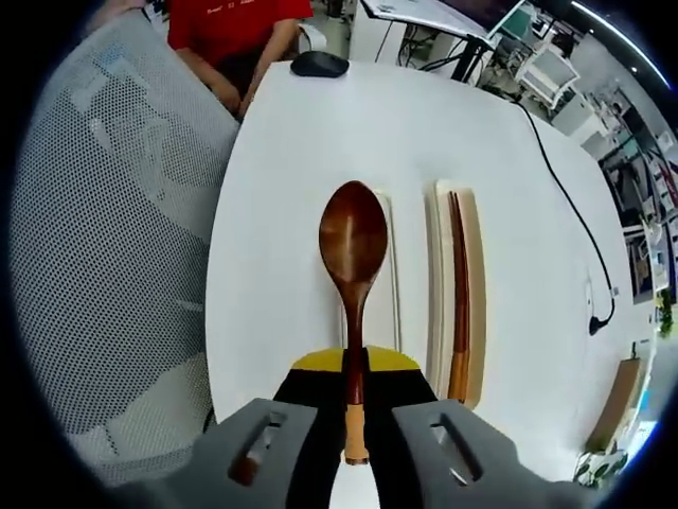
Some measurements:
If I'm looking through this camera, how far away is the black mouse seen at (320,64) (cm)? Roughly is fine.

28 centimeters.

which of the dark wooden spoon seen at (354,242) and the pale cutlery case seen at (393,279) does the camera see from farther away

The pale cutlery case.

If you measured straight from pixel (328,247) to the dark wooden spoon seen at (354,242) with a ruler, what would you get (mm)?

16 millimeters.

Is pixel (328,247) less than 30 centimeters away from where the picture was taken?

Yes.

